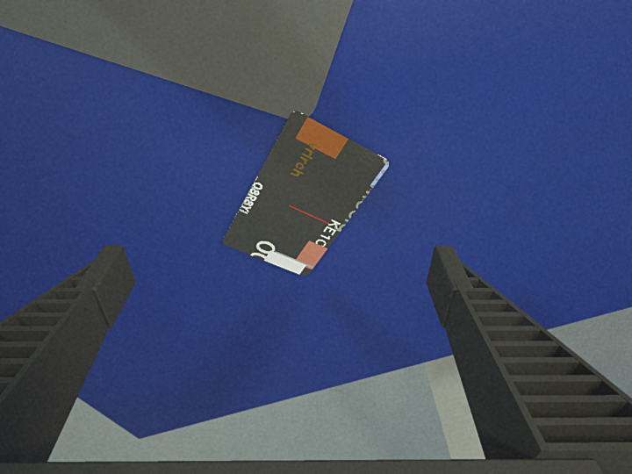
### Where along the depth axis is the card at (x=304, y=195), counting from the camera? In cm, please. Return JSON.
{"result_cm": 20}

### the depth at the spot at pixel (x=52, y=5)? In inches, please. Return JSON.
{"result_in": 6}

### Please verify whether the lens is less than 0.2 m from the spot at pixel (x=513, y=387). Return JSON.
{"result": true}

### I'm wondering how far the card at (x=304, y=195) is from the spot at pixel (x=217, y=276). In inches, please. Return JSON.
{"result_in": 3}

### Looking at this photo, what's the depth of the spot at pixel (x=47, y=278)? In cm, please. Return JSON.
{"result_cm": 23}

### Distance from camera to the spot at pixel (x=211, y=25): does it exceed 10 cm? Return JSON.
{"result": true}

